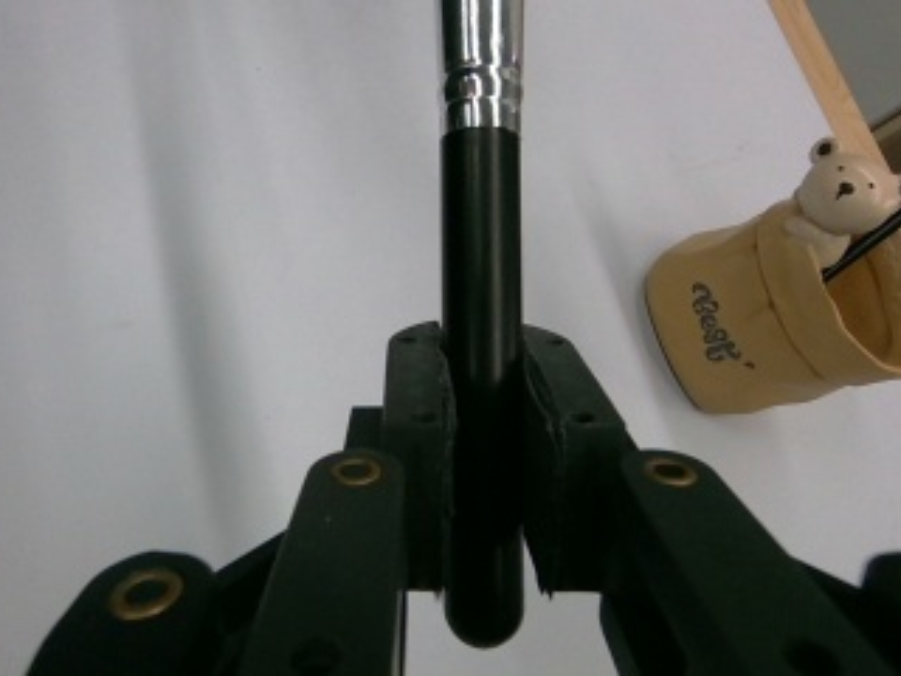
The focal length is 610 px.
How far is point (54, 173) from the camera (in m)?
0.20
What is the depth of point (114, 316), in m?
0.19
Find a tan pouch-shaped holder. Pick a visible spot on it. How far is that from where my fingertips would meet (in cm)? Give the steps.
Where the fingertips would meet: at (468, 373), depth ≈ 11.2 cm
Tan pouch-shaped holder: at (772, 339), depth ≈ 22.3 cm
Ahead = object depth - fingertip depth = 22.3 - 11.2 = 11.1 cm
Right of the fingertips ≈ 12.1 cm
Down from the fingertips ≈ -0.6 cm
Straight-line distance = √(ahead² + right² + down²) = √(11.1² + 12.1² + (-0.6)²) = 16.4 cm
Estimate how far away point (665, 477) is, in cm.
6.6
